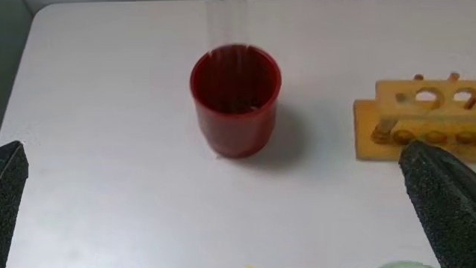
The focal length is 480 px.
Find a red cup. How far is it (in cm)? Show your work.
Position in the image: (235, 75)
Endpoints: (235, 45), (235, 157)
Span in pixels = 157 − 45 = 112 px
Physical span ≈ 11.0 cm
Distance = focal length × physical span ÷ span in pixels = 480 × 11.0 ÷ 112 = 47.1 cm
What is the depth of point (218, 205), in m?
0.48
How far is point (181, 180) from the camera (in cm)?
50.2
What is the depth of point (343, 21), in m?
0.57
